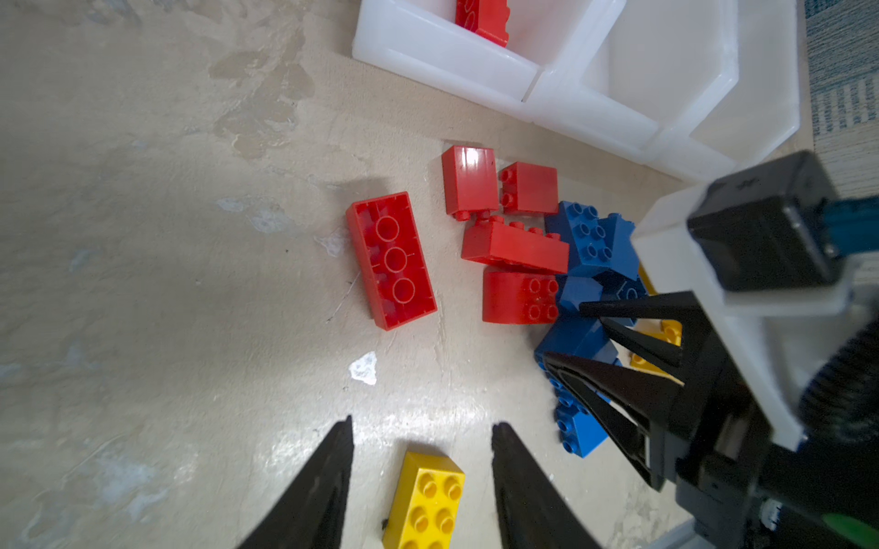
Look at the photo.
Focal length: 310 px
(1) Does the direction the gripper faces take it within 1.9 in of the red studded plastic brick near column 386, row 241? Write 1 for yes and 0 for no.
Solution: 1
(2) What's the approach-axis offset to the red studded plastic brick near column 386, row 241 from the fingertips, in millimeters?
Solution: The red studded plastic brick near column 386, row 241 is 92 mm ahead.
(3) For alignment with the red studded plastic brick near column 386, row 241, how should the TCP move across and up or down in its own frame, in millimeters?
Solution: The alignment correction needed for the red studded plastic brick near column 386, row 241 in the end effector's frame is 19 mm left and 25 mm up.
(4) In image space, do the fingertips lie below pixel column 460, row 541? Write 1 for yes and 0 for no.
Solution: 0.
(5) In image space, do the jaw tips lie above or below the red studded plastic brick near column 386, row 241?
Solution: The jaw tips appear below the red studded plastic brick near column 386, row 241 in the frame.
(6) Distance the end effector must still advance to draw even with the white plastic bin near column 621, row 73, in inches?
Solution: 9.9 in more.
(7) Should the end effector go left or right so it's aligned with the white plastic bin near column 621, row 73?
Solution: Looks like right.
